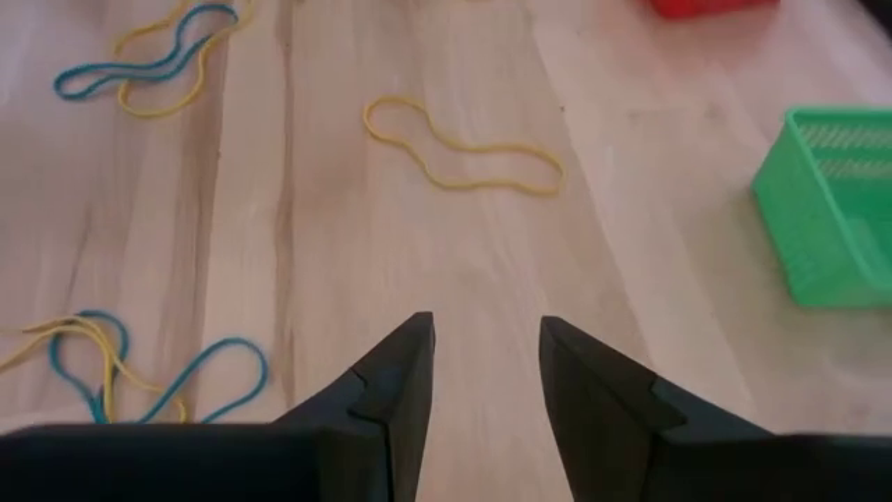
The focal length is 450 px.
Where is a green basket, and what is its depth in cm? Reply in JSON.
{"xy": [823, 183], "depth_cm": 23.0}
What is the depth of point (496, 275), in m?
0.261
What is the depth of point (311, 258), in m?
0.260
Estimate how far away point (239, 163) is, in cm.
28.9
